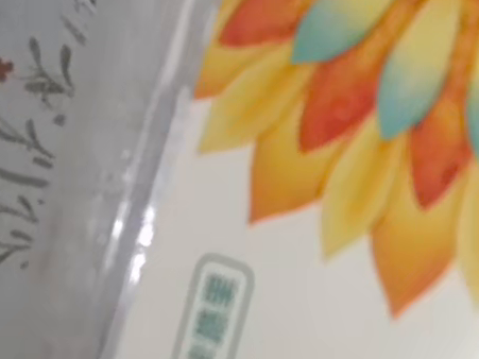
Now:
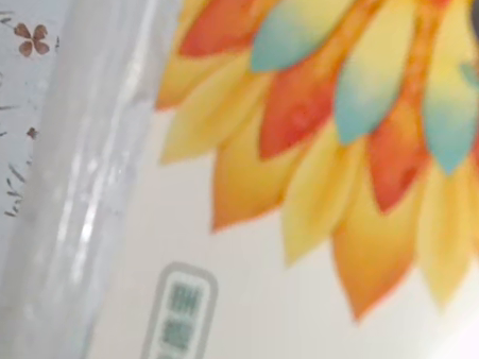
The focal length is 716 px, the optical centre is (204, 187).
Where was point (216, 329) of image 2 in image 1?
moved
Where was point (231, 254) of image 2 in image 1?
moved
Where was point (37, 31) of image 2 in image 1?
out of view
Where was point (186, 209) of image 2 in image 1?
moved
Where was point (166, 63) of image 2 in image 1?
moved
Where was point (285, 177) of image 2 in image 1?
moved
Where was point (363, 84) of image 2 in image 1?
moved
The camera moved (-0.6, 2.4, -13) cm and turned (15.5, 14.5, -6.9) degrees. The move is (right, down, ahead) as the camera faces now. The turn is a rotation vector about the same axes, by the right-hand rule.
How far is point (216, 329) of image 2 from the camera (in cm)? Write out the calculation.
In image 1: it moved, so can't triangulate
Estimated depth ≈ 6.2 cm
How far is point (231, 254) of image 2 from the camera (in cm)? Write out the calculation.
In image 1: it moved, so can't triangulate
Estimated depth ≈ 6.2 cm
